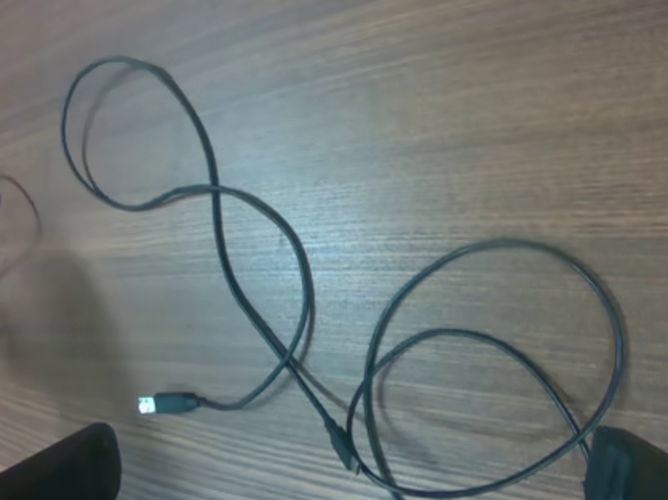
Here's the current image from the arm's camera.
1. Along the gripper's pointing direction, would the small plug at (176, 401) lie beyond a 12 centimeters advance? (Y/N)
Y.
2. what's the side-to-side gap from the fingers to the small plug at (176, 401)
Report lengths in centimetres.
13.5 centimeters left.
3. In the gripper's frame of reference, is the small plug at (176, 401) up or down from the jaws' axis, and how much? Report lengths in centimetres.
17.6 centimeters down.
